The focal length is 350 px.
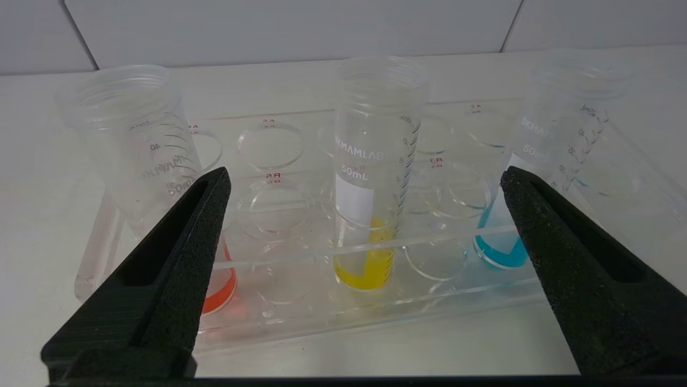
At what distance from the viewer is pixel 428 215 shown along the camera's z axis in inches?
9.02

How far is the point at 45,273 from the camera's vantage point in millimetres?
193

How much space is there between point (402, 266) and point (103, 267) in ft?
0.567

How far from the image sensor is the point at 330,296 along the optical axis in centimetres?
18.9

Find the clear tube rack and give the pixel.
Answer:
(322, 317)

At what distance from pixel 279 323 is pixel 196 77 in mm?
240

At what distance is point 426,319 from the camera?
188mm

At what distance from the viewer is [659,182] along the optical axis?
10.39 inches

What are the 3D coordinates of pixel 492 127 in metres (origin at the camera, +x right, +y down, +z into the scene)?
(0.130, -0.054, 0.293)

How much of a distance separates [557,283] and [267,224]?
16.4cm

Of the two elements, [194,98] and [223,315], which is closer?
[223,315]

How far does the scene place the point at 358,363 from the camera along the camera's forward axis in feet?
0.569

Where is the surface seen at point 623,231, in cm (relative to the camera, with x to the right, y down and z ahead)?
(19.2, 2.8, 23.2)

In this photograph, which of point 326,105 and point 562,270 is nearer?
point 562,270

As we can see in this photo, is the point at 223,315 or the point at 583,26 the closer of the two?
the point at 223,315

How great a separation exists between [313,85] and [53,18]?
0.213m

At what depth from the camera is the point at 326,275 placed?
0.194m

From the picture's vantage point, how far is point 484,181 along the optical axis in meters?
0.252
